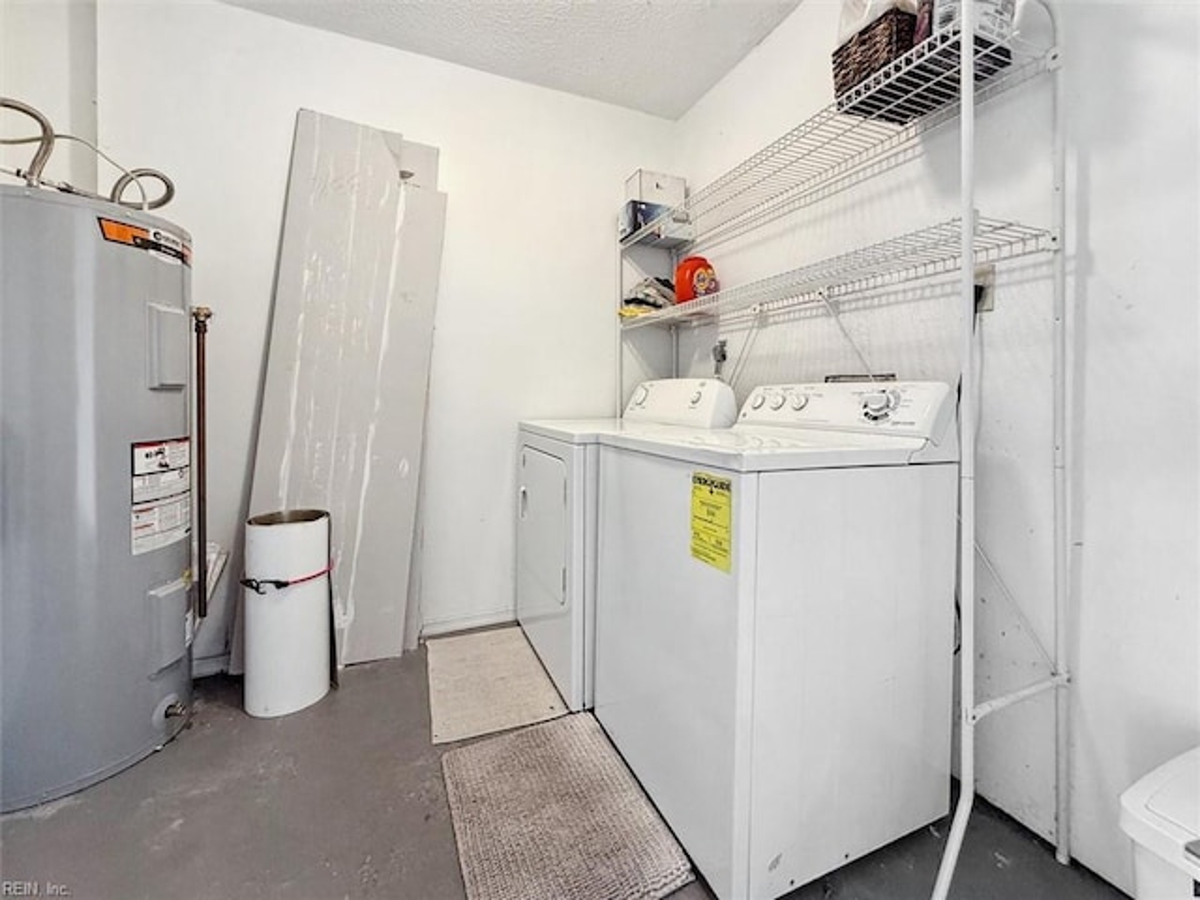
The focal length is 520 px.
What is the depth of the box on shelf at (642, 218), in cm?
249.4
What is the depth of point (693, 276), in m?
2.389
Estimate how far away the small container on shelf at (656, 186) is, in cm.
257.4
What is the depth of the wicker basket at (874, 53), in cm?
133.8
